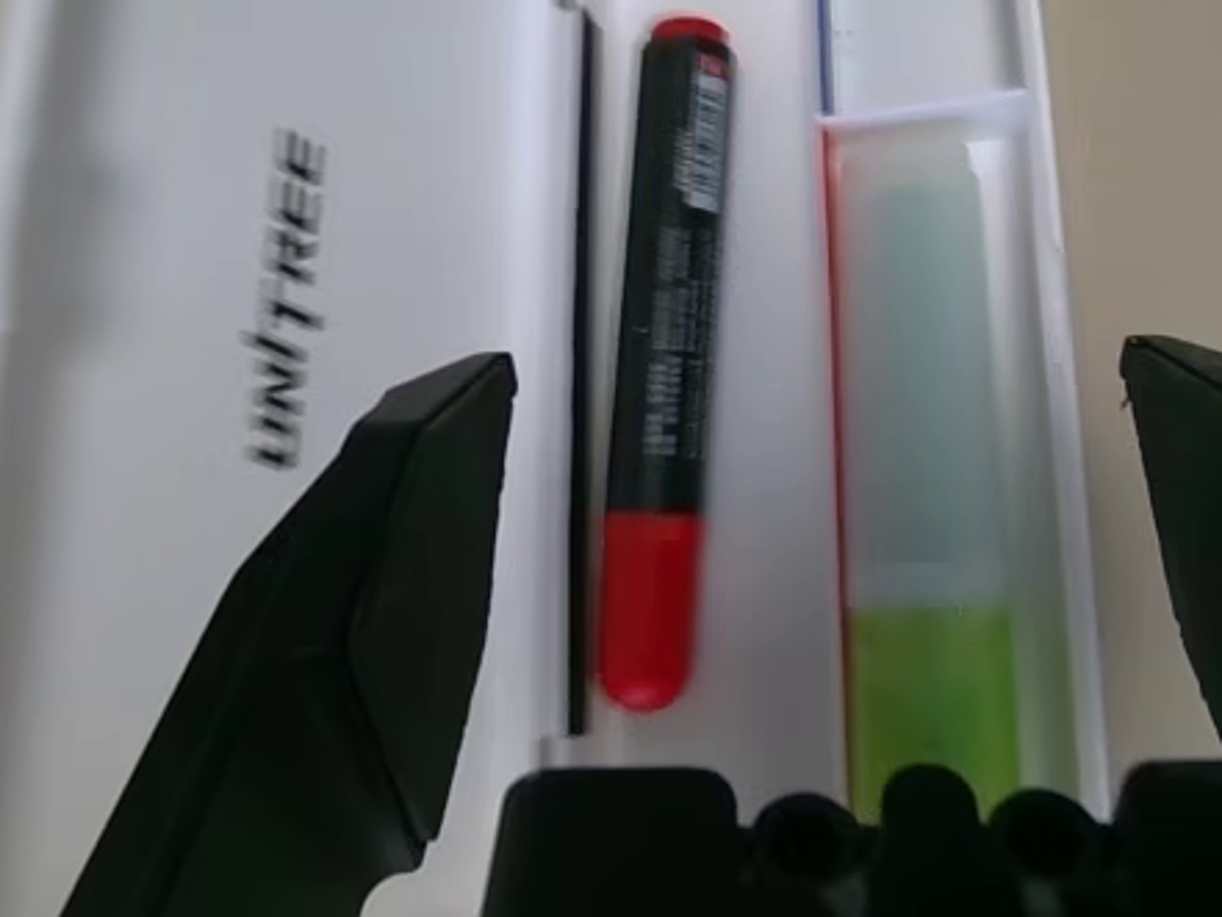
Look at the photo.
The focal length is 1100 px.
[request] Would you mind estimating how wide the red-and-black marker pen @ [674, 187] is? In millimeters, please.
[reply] 16 mm.
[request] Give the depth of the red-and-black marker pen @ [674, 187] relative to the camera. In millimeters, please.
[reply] 198 mm.
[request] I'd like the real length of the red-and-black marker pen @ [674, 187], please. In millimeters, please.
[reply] 125 mm.
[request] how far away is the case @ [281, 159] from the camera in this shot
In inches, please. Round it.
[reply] 7 in.
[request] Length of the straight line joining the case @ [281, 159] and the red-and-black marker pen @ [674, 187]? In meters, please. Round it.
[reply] 0.07 m.
